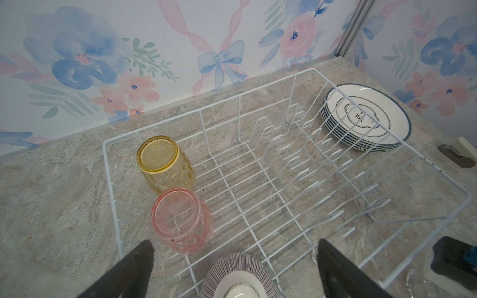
Is the dish rack seen at (289, 188) on the gripper's right or left side?
Right
How far should the hand move laterally to line up with the pink tumbler seen at (181, 215), in mm?
Left: 68 mm
Distance from the jaw tips to the pink tumbler seen at (181, 215) along the approach axis, in mm?
102 mm
